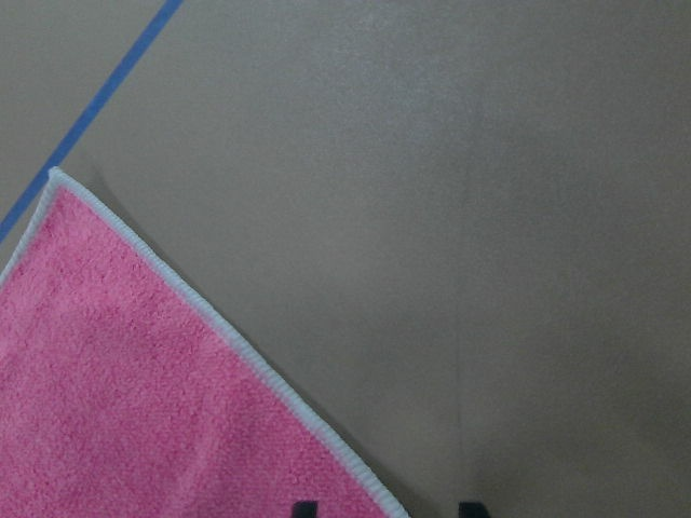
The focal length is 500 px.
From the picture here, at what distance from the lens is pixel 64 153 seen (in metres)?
0.270

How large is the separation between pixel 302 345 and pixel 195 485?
7.0cm

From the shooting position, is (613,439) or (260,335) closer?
(613,439)

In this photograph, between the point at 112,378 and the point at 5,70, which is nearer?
the point at 112,378

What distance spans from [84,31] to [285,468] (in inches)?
10.31

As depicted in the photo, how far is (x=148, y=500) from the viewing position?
20.4 cm

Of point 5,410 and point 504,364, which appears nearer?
point 504,364

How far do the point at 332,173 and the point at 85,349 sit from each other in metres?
0.143

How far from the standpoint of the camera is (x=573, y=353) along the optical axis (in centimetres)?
15.7

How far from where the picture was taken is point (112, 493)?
0.212 metres

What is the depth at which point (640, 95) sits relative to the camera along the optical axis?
0.163 m

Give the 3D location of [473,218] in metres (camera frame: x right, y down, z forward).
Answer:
(0.046, -0.014, 0.178)

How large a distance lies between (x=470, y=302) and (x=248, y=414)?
0.095 m

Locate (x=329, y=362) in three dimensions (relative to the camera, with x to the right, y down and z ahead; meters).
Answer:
(-0.006, 0.040, 0.188)

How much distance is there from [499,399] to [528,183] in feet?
0.243

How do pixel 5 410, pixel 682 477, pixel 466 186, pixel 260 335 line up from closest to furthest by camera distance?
pixel 682 477
pixel 466 186
pixel 260 335
pixel 5 410

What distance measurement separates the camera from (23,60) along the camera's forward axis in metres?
0.301

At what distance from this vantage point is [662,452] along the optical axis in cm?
14.4

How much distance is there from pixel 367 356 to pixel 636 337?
8.7 cm

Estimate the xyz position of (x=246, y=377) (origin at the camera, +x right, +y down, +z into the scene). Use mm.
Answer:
(-39, 47, 197)

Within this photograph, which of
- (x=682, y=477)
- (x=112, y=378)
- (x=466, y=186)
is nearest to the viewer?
(x=682, y=477)

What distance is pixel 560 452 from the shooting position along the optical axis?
154mm

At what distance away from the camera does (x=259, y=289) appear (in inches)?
8.12
